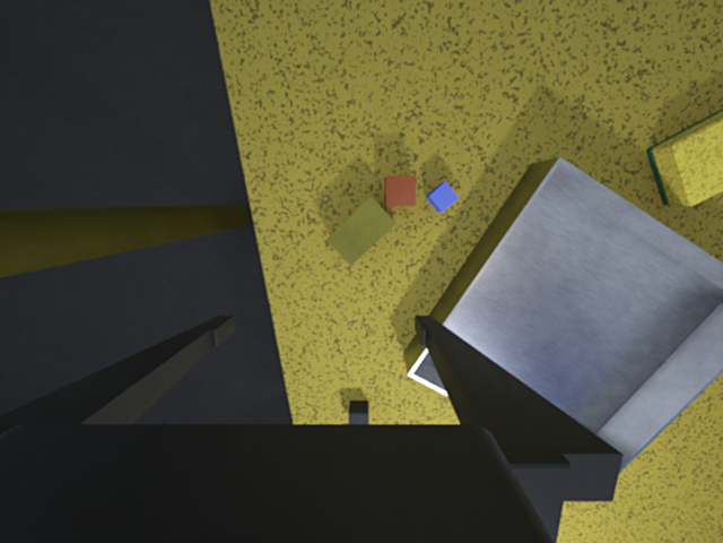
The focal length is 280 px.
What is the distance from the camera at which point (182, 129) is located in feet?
3.32

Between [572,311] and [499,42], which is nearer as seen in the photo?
[499,42]

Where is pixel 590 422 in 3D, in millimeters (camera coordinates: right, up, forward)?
(306, -202, 378)

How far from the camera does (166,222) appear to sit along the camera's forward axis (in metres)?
0.64

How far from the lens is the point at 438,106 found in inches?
11.61

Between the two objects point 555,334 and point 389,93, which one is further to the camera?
point 555,334

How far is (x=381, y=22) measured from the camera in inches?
10.95

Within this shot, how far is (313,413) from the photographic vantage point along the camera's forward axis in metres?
0.39

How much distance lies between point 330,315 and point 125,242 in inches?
18.17

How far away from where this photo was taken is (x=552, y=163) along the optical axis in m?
0.26

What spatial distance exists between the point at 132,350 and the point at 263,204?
1.34 meters

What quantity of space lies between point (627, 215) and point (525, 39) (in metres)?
0.20

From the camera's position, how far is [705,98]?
0.29 meters

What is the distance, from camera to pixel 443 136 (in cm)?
30.1

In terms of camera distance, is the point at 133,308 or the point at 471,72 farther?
the point at 133,308

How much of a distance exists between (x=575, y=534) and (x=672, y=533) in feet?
0.46

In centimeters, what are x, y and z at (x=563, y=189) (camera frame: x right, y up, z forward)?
(22.0, 8.9, 30.8)
